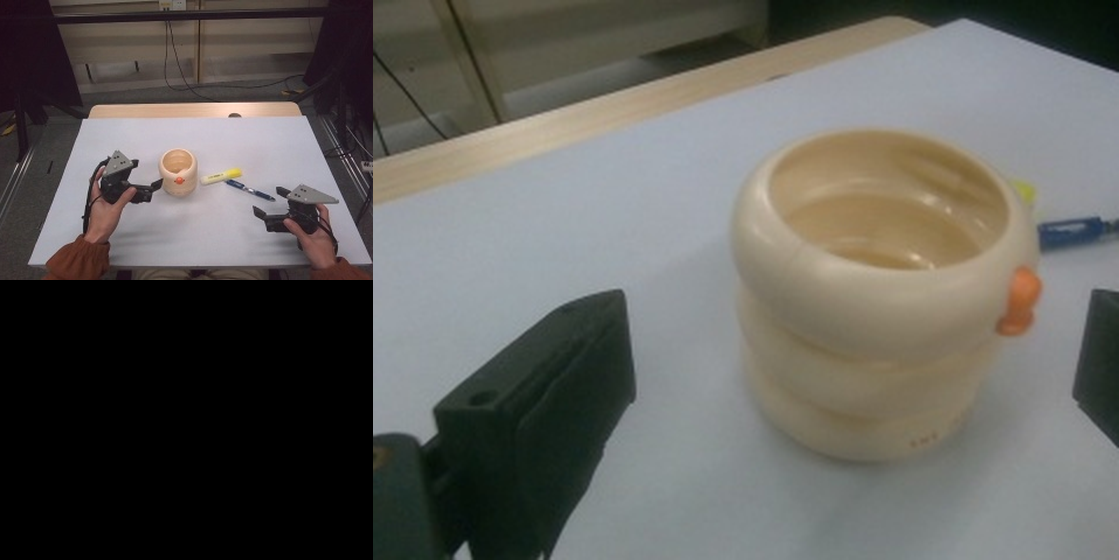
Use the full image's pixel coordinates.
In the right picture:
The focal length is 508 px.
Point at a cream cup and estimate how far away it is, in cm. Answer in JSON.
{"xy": [884, 290], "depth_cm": 13.6}
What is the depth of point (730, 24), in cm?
170.0
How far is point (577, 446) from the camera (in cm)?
7.4
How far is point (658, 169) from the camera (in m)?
0.339
